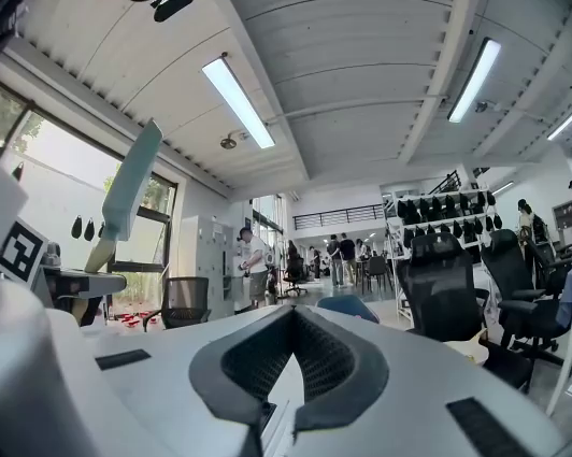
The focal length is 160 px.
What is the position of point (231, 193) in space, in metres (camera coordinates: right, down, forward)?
(-1.326, -0.863, 3.828)

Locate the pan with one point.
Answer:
(130, 182)

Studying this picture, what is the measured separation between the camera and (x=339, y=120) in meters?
1.97

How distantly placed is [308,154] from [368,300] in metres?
2.97

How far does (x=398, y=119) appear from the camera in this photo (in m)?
1.82

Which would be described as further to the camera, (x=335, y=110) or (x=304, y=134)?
(x=304, y=134)

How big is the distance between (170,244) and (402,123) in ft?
13.65

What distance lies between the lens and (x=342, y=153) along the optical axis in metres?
2.67

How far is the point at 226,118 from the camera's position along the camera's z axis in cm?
186.9

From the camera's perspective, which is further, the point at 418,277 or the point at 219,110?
the point at 219,110

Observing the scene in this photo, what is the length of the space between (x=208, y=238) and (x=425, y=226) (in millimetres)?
3314

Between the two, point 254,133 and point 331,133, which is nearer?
point 254,133

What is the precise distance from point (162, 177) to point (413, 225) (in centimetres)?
419.5

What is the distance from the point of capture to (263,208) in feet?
16.23

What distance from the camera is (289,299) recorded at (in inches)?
146.74

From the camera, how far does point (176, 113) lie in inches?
63.83

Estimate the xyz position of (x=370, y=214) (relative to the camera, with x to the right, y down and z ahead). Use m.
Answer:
(2.331, -0.389, 4.154)

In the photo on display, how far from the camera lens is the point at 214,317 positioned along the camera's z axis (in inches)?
89.45
